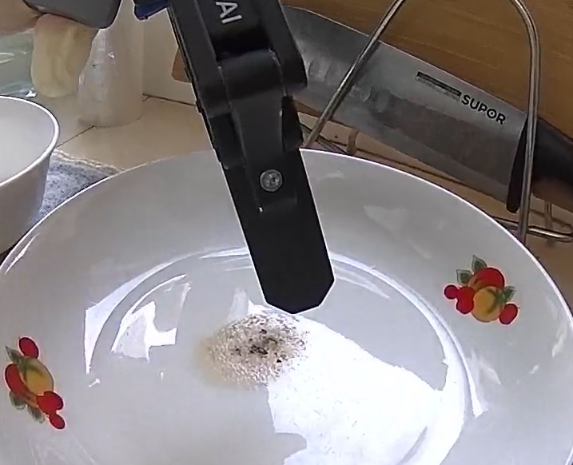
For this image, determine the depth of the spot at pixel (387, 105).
11.6 inches
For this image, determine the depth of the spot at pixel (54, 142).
10.5 inches
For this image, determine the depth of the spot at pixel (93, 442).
5.6 inches
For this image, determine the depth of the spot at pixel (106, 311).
7.0 inches
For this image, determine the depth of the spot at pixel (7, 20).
6.5 inches
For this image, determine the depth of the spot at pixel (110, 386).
6.3 inches
